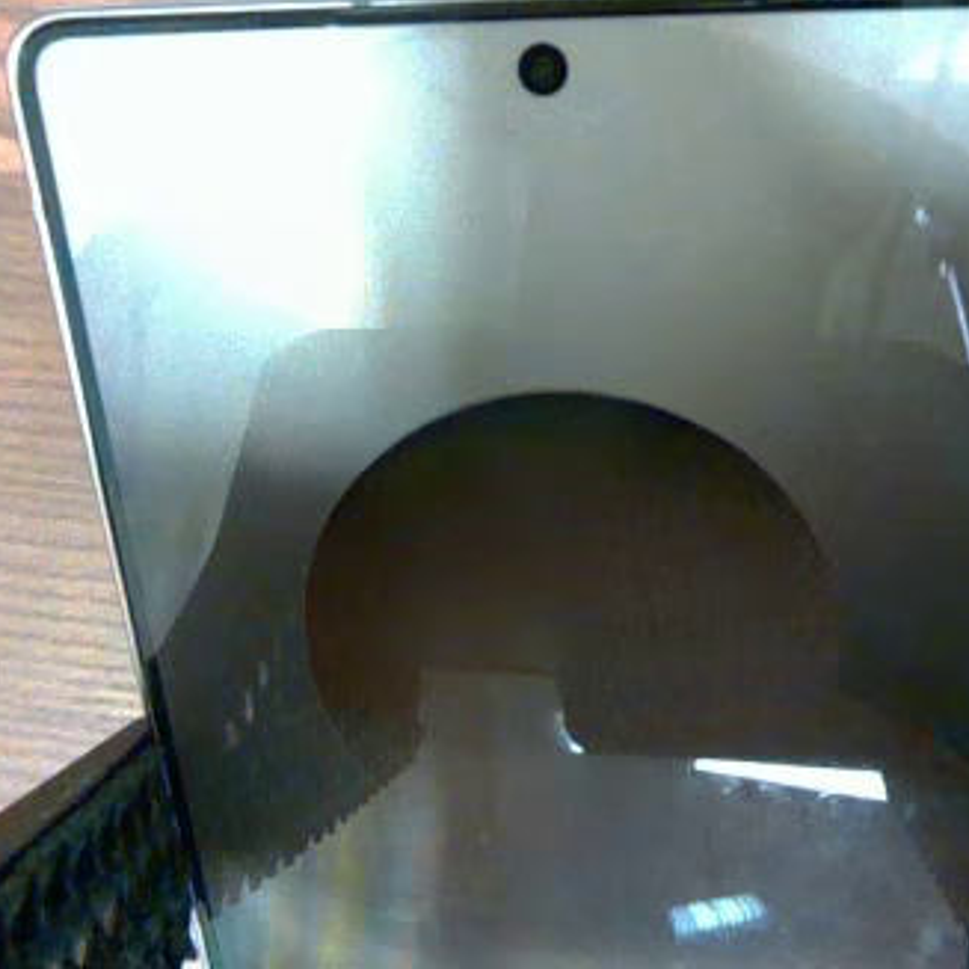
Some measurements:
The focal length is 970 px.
[request] In a straight line, how far is the phone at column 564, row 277 from the fingertips?
Options: 78mm | 52mm
[reply] 52mm
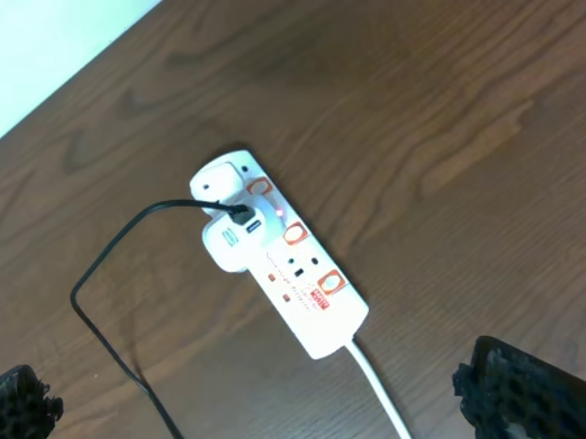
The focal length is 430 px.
[request] In a straight line, how far is the white adaptor from the fingertips?
Options: 162mm | 266mm
[reply] 266mm
